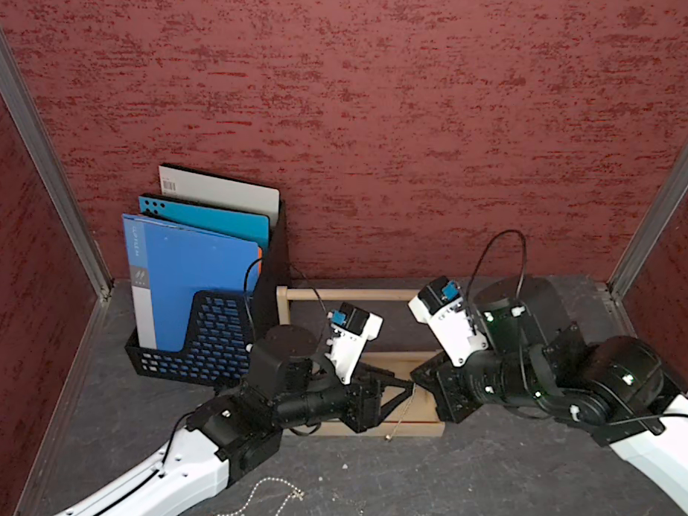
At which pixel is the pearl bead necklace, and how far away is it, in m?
(296, 494), 0.915 m
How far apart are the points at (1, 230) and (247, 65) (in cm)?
49.1
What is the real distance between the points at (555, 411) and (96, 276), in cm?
107.6
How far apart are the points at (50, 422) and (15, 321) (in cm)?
23.0
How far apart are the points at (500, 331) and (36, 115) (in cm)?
90.5
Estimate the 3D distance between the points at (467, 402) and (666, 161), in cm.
77.8
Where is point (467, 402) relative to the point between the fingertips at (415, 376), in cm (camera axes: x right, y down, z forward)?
4.2, 2.1, -9.1
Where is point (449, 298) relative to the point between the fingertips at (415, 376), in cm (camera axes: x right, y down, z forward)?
2.0, -8.9, -10.7
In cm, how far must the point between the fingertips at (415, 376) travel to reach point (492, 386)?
14.7
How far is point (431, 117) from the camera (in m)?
0.953
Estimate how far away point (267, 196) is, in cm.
99.0
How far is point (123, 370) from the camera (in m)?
1.078
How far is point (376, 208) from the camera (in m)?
1.108
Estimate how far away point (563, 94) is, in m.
0.926
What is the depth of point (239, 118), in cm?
95.9
